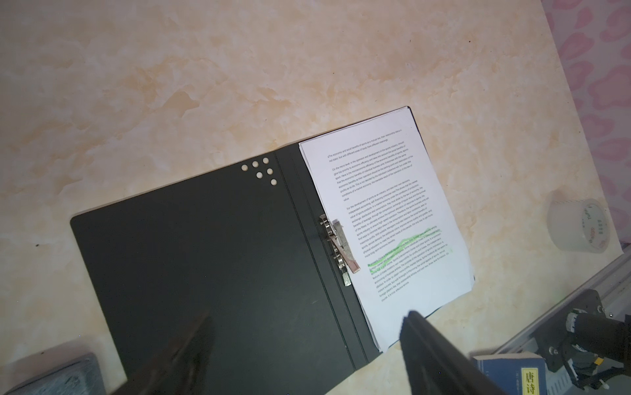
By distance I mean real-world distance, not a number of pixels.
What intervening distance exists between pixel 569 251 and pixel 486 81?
0.373 metres

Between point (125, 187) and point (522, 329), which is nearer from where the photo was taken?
point (125, 187)

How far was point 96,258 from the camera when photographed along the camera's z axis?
0.238 metres

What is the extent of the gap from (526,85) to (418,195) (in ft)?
1.290

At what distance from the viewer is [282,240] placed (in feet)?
0.974

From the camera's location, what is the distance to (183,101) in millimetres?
283

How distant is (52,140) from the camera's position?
9.48 inches

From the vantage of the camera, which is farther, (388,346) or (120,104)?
(388,346)

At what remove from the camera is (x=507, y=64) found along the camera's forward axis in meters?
0.475

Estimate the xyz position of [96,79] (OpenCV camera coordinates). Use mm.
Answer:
(-248, -130, 259)

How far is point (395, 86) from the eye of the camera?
1.253 ft

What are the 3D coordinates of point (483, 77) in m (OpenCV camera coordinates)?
(0.360, -0.228, 0.448)

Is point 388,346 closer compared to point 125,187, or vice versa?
point 125,187

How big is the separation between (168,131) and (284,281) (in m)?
0.229

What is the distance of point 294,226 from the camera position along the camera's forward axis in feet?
0.998

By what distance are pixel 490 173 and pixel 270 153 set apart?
1.376 ft

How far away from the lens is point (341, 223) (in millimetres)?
320
